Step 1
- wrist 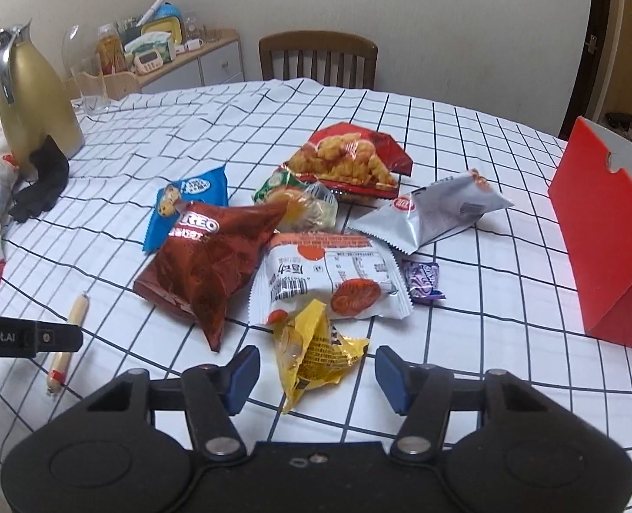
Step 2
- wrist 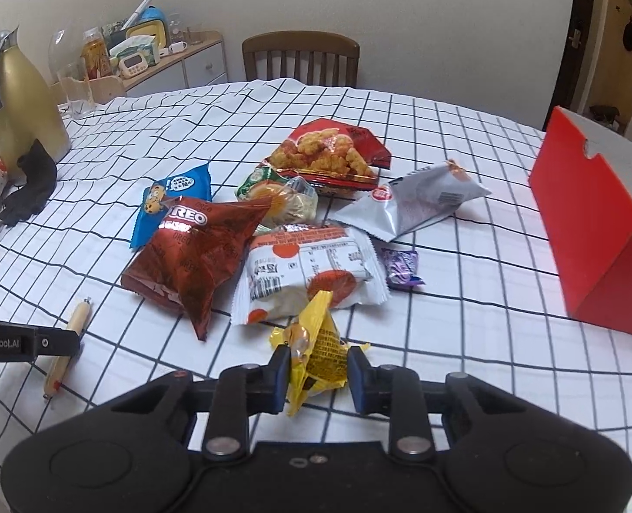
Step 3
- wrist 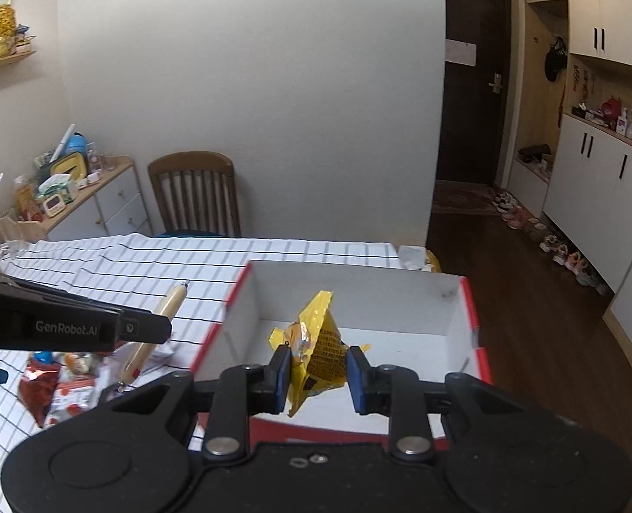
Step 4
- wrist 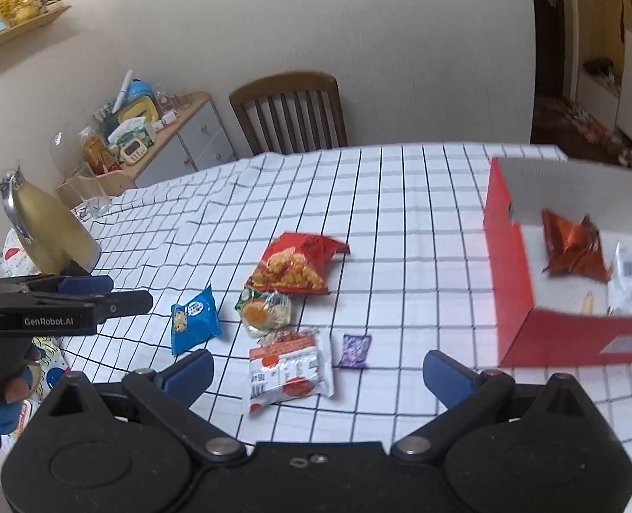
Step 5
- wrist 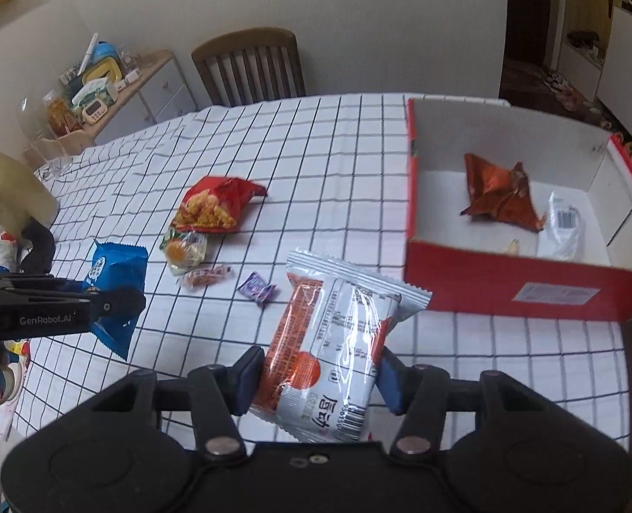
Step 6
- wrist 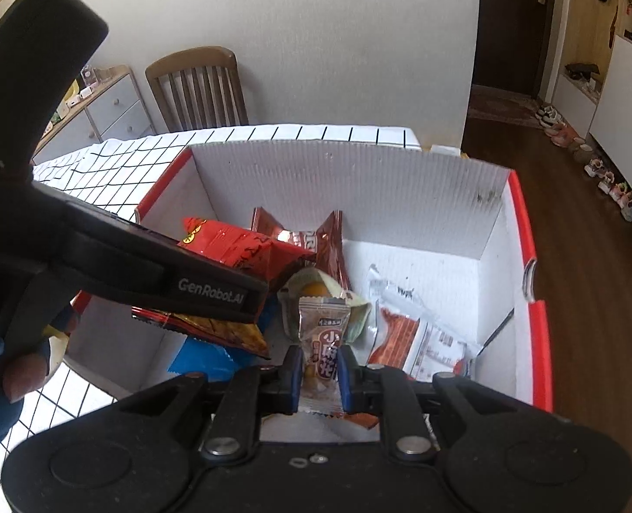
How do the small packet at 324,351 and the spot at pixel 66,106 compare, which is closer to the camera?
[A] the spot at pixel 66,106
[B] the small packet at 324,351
B
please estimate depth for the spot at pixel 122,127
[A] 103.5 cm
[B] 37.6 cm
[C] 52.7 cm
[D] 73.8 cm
A
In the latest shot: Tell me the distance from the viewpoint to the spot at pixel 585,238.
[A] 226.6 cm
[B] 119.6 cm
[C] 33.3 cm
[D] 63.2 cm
B
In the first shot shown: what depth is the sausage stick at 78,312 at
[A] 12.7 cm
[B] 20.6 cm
B
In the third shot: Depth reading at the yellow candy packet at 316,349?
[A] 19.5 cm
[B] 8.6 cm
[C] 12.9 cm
C
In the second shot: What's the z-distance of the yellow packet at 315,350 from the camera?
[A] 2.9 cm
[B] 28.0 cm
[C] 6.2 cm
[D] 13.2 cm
D
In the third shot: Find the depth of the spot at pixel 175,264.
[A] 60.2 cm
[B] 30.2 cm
A
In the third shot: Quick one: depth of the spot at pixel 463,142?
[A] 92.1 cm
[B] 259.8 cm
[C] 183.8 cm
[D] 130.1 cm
B
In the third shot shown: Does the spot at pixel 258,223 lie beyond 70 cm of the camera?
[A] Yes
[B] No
A
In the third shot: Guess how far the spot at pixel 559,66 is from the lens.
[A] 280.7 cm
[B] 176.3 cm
B
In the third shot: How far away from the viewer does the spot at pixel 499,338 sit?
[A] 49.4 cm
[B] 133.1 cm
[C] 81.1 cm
B
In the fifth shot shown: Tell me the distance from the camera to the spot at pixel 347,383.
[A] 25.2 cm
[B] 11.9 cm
B
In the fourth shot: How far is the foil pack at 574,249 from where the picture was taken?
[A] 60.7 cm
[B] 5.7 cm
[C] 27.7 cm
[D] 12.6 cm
C
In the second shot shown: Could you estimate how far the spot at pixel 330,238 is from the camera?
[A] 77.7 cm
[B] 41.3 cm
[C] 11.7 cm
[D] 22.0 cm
D
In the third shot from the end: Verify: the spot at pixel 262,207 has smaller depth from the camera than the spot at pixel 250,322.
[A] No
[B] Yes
A
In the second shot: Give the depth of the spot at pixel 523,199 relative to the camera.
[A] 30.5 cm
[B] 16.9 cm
A
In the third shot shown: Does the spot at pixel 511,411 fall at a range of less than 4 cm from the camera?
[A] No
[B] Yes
A
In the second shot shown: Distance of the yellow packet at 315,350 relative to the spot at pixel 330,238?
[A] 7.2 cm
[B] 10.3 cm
B
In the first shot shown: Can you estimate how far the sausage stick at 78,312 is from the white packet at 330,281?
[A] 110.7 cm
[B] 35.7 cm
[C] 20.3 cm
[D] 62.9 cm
C
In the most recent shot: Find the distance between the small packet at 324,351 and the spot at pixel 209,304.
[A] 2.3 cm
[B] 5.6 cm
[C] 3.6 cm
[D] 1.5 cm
B
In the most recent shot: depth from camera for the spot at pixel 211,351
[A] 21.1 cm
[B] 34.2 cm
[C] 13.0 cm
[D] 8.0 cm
A
